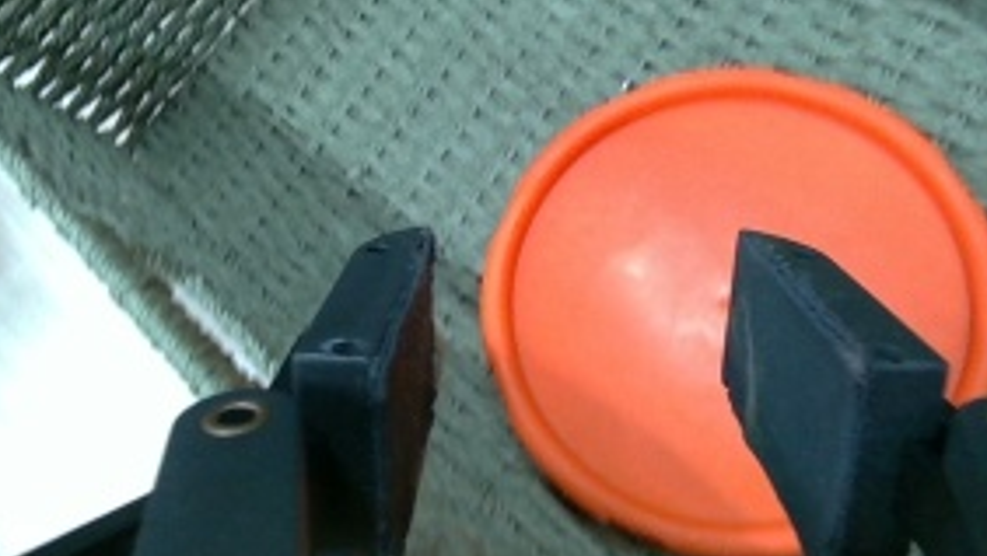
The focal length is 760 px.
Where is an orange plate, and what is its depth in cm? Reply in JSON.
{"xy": [726, 152], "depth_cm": 24.1}
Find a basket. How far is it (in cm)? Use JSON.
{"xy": [264, 78], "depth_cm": 34.8}
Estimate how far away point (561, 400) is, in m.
0.233
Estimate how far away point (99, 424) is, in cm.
32.0
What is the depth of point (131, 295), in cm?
17.7
